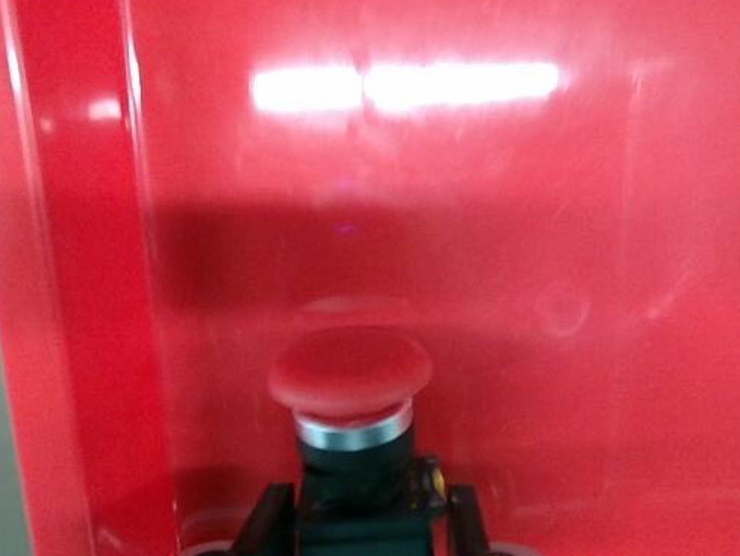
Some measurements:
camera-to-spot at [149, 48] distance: 0.14 metres
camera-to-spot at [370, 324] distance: 0.16 metres
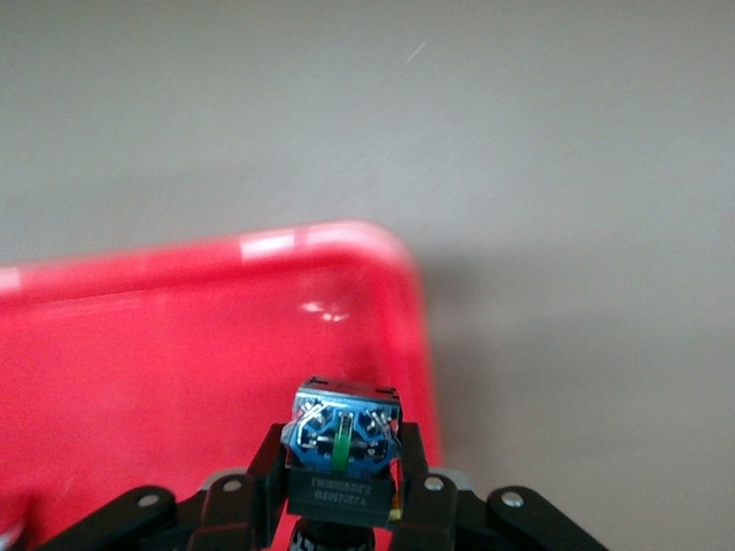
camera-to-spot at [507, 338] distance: 0.25 metres
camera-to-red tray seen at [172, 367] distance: 0.26 metres
